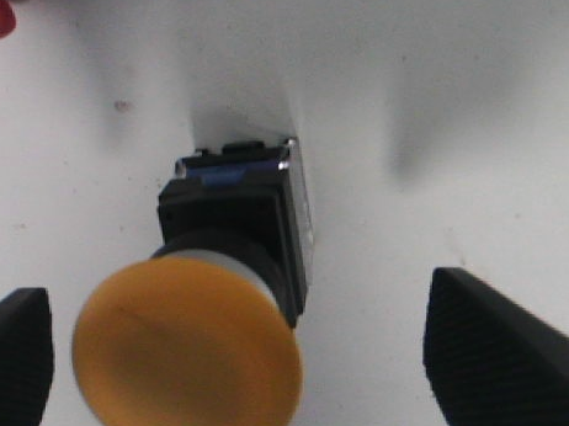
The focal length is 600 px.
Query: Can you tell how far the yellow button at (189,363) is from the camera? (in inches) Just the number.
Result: 3.9
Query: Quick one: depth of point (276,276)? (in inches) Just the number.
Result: 5.0
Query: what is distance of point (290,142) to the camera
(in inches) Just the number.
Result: 6.4
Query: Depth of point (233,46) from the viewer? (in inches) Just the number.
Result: 6.3
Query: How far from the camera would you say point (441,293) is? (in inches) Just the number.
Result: 4.0
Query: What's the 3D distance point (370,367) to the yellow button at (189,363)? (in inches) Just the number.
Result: 4.1
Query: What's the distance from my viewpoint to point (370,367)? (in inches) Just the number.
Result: 7.6
